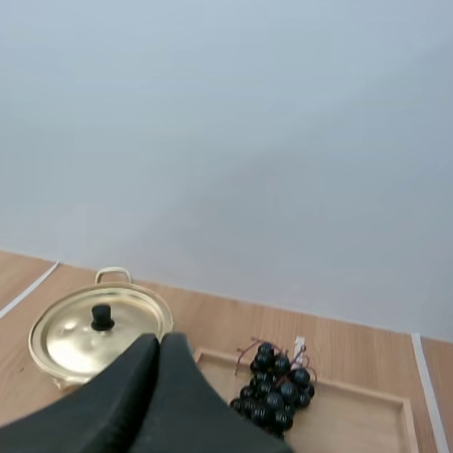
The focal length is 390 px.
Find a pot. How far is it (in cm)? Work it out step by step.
Position in the image: (83, 337)
Endpoints: (34, 361), (156, 294)
Apparent span = √((156 − 34)² + (361 − 294)²) = 139 px
Physical span ≈ 17.0 cm
Depth = focal length × physical span ÷ apparent span = 390 × 17.0 ÷ 139 = 47.7 cm
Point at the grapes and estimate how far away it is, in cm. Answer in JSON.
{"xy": [276, 393], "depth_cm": 41.3}
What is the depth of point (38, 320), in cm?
47.8
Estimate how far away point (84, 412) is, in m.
0.067
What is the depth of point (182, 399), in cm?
7.6
